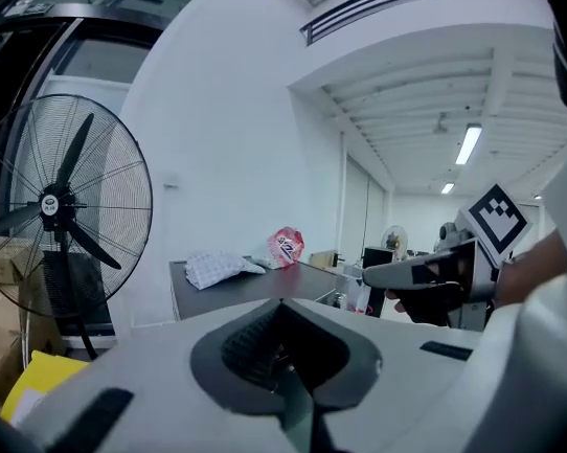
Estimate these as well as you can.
point (x=272, y=236)–point (x=414, y=228) distance (feet) ... 18
point (x=414, y=228) distance from viewpoint (feet) ... 14
point (x=403, y=143) depth estimate (feet) ... 7
depth reading for point (x=409, y=159) (feet) ... 9
